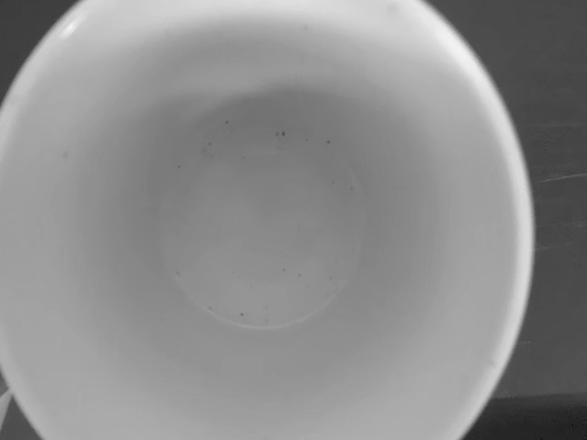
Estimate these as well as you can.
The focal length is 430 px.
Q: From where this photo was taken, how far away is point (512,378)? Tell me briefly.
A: 16.0 centimeters, roughly.
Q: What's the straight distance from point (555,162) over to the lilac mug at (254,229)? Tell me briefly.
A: Approximately 10.9 centimeters.
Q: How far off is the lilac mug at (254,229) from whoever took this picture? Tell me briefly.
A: Close to 13.4 centimeters.
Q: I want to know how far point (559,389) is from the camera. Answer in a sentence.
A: I'd say 16.1 centimeters.
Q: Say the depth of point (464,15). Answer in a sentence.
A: I'd say 15.2 centimeters.
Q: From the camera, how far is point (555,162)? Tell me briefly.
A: 15.7 centimeters or so.
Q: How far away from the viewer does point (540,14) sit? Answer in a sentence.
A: Its depth is about 15.3 centimeters.
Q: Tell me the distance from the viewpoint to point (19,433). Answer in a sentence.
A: I'd estimate 15.3 centimeters.
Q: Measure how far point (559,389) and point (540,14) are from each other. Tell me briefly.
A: Straight line: 12.4 centimeters.
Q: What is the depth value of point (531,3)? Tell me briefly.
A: About 15.2 centimeters from the camera.
